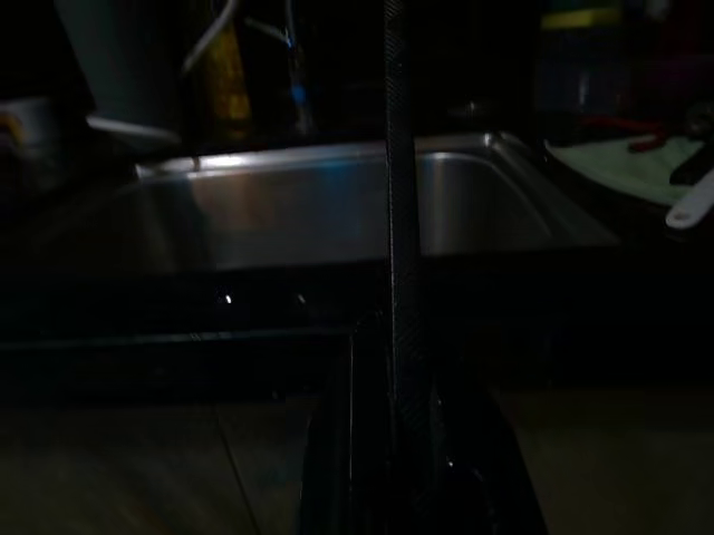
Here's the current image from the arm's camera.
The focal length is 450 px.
[INFO] viewer distance to point (238, 226): 67 cm.
[INFO] Distance (point (238, 226), point (200, 171)): 10 cm.
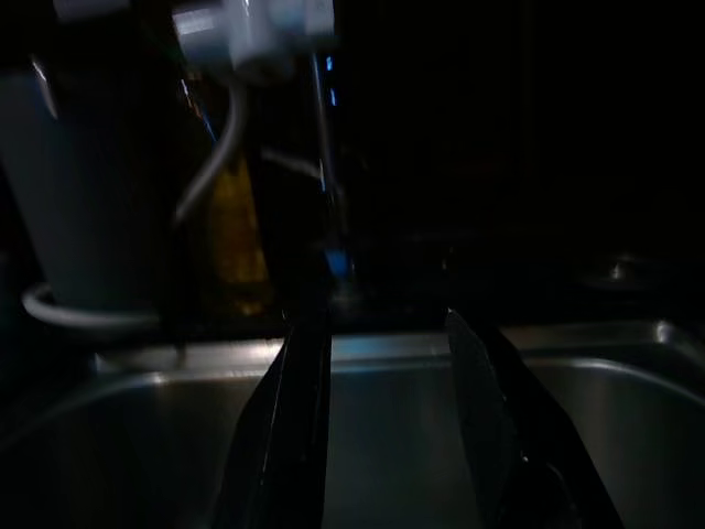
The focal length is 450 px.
[INFO] viewer distance to point (42, 120): 36 cm.
[INFO] Distance (point (42, 120), point (7, 117)): 3 cm.
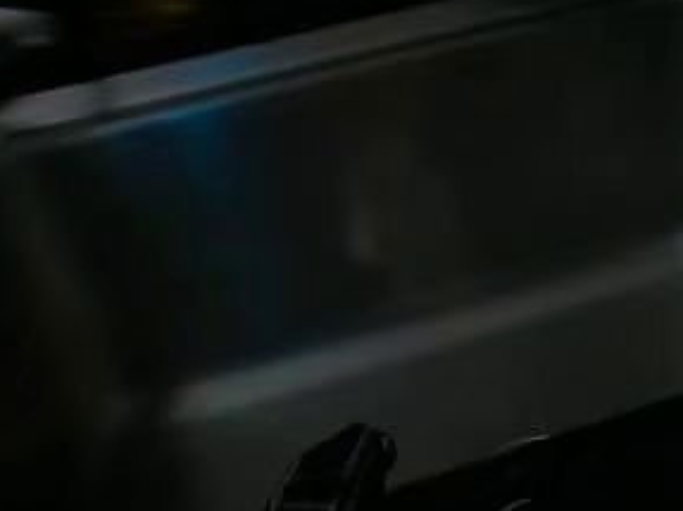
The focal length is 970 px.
[INFO] viewer distance to point (8, 269): 50 cm.
[INFO] Distance (point (498, 291), point (8, 269)): 28 cm.
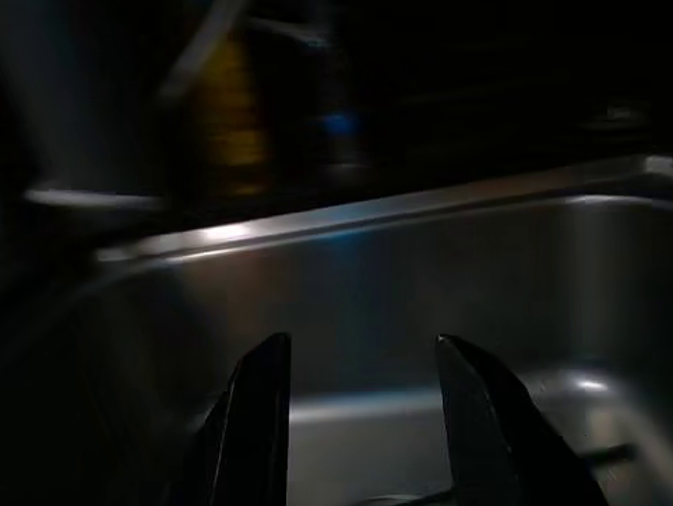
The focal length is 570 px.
[INFO] viewer distance to point (331, 2): 49 cm.
[INFO] Distance (point (535, 211), point (105, 417)): 41 cm.
